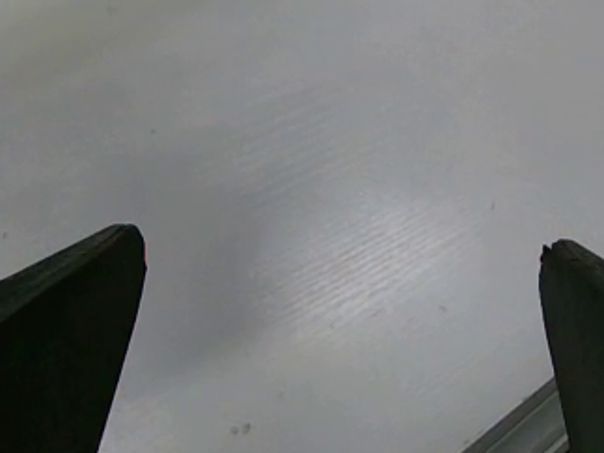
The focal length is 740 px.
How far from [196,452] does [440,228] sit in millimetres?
151

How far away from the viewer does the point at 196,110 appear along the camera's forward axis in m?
0.296

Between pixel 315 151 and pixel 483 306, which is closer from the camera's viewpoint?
pixel 315 151

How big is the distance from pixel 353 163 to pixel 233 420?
0.402 ft

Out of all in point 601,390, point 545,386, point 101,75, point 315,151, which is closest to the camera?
point 601,390

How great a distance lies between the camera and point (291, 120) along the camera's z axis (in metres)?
0.315

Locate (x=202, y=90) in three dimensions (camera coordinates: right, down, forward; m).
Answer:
(-0.040, -0.055, 0.296)

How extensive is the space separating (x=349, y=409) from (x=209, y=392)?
2.79 inches

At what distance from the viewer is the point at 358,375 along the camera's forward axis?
0.348 metres

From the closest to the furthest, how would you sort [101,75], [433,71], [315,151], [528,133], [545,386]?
[101,75], [315,151], [433,71], [528,133], [545,386]

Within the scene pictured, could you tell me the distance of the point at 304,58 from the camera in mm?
314

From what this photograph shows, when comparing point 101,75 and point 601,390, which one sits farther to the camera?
point 101,75

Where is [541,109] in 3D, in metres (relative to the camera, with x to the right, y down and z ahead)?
(0.129, -0.063, 0.381)

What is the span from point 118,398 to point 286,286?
81 mm

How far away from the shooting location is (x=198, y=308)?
0.307m

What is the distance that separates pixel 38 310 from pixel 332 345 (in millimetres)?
238

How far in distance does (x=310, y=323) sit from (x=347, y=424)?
0.054m

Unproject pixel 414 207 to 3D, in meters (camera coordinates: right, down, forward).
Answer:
(0.055, -0.009, 0.350)

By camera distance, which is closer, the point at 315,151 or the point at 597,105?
the point at 315,151

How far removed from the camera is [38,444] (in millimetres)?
112

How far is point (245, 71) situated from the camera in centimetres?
30.3

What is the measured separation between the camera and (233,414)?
32.0 centimetres

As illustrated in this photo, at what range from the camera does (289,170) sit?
0.318 metres
